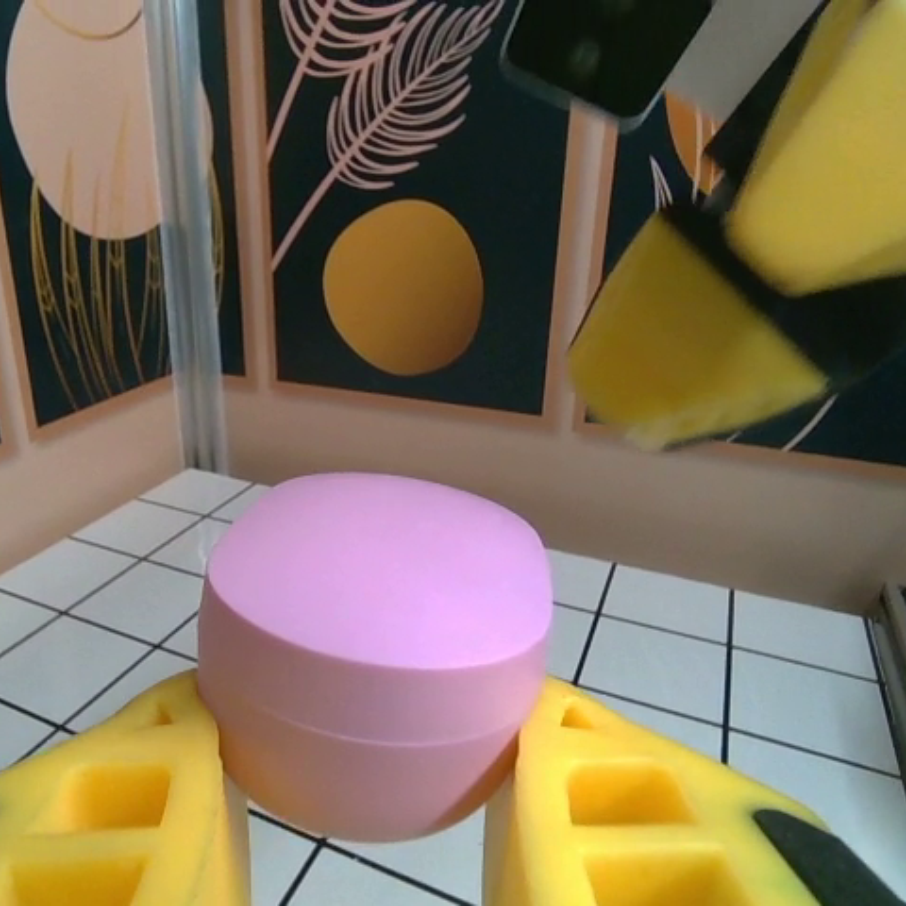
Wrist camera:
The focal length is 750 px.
Query: Width across the pink-purple rounded plastic charging case @ [376, 652], please. Use cm.
Result: 3.6 cm
Query: what depth is the pink-purple rounded plastic charging case @ [376, 652] at
Use cm.
Result: 6.7 cm
